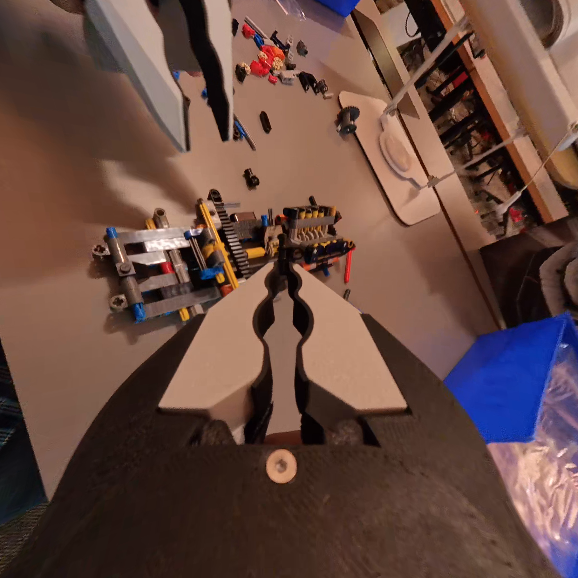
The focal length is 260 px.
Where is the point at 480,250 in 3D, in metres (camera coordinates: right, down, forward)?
(0.390, -0.078, 0.529)

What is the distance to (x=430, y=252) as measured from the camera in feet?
1.315

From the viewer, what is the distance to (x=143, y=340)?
0.151 meters

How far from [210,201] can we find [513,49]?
13.59 inches

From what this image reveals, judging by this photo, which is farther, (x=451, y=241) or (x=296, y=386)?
(x=451, y=241)

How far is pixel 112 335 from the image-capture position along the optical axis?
0.469 feet

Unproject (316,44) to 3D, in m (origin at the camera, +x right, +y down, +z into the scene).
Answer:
(0.042, -0.372, 0.393)

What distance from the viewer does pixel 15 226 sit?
133 millimetres

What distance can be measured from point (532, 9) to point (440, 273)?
0.289 meters

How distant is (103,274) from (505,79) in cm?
42.8

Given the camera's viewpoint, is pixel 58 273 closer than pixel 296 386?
No

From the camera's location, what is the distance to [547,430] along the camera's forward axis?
0.298 metres

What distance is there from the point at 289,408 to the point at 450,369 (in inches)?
9.99

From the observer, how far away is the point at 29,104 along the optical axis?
0.153 metres

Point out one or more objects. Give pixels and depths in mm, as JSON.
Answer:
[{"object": "chassis", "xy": [210, 248], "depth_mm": 164}]

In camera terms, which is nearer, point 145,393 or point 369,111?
point 145,393

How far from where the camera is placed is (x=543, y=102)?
26.7 cm

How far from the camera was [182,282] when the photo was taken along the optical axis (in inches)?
6.44
